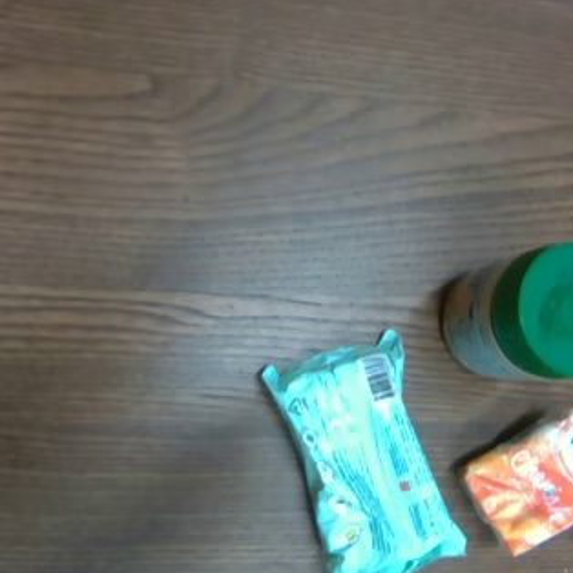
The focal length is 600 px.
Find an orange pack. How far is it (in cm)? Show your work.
Pixel: (544, 479)
Endpoints: (520, 437), (570, 524)
Size in the image = √((570 - 520)² + (524 - 437)²) = 100 px
Physical size ≈ 5.3 cm
Depth = focal length × physical size / size in the image = 600 × 5.3 / 100 = 31.8 cm
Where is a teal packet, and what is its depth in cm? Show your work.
Pixel: (387, 526)
Endpoints: (307, 482), (418, 445)
Size in the image = √((418 - 307)² + (482 - 445)²) = 117 px
Physical size ≈ 6.2 cm
Depth = focal length × physical size / size in the image = 600 × 6.2 / 117 = 31.8 cm
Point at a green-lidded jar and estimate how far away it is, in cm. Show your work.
Pixel: (541, 312)
Endpoints: (536, 251), (545, 377)
Size in the image = √((545 - 536)² + (377 - 251)²) = 126 px
Physical size ≈ 5.9 cm
Depth = focal length × physical size / size in the image = 600 × 5.9 / 126 = 28.1 cm
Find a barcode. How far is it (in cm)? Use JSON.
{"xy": [375, 365], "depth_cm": 32.2}
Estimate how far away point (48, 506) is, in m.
0.306
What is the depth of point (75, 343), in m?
0.314
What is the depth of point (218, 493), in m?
0.322
